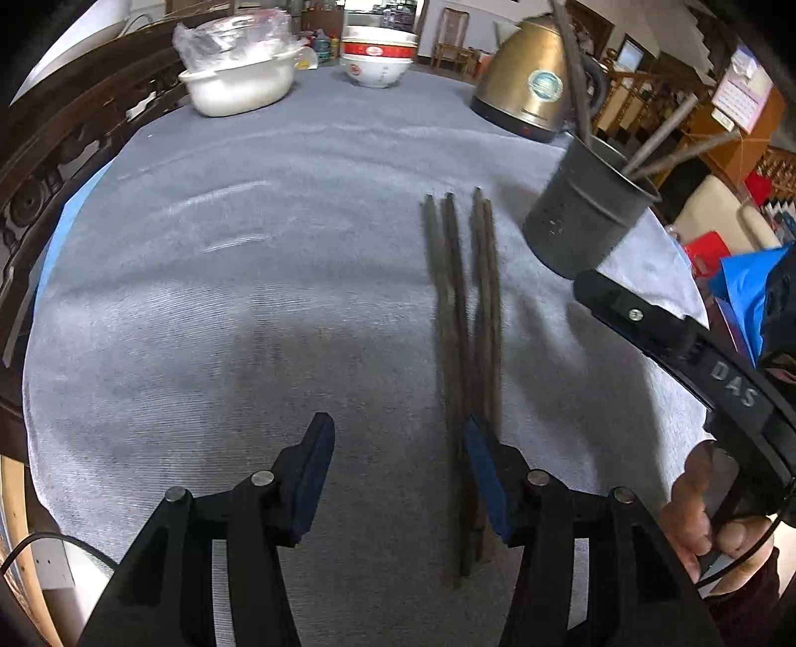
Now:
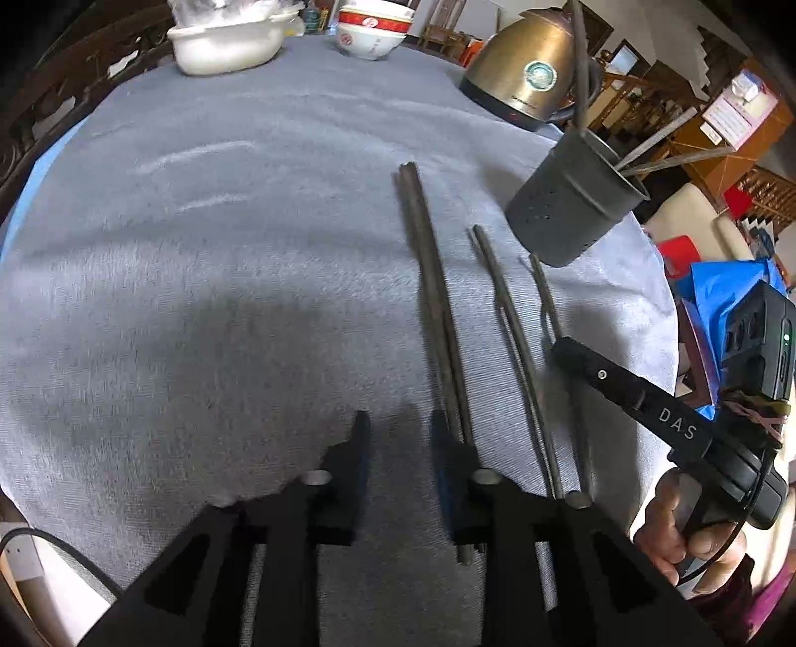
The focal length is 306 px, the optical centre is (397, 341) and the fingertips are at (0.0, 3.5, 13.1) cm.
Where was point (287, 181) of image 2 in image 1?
[305, 217]
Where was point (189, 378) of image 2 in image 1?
[221, 405]
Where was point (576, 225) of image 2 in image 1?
[590, 235]
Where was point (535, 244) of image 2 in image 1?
[552, 258]
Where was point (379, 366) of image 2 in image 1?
[398, 390]
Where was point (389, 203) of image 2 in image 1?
[403, 232]
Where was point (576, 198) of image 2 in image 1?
[586, 207]
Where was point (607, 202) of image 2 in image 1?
[616, 208]
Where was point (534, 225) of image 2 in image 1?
[549, 240]
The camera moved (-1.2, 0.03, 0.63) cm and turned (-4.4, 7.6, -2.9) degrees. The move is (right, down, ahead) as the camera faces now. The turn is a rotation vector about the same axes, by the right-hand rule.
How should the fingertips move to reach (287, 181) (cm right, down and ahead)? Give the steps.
Same point in image 1: (305, 217)
Lens distortion: too large to triangulate
Depth by eye ≈ 17.4 cm
Right of the camera ≈ -7.3 cm
Down from the camera ≈ -10.7 cm
Offset = (right, down, depth) - fingertips = (-7.3, -10.7, 17.4) - (0.0, 3.5, 13.1) = (-7.3, -14.2, 4.3) cm
Between the fingers? no
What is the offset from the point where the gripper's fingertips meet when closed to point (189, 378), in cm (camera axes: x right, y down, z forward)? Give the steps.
Same point in image 1: (221, 405)
Lens distortion: too large to triangulate
Depth by eye ≈ 11.3 cm
Right of the camera ≈ -9.3 cm
Down from the camera ≈ 1.7 cm
Offset = (right, down, depth) - fingertips = (-9.3, 1.7, 11.3) - (0.0, 3.5, 13.1) = (-9.3, -1.8, -1.8) cm
Between the fingers? no
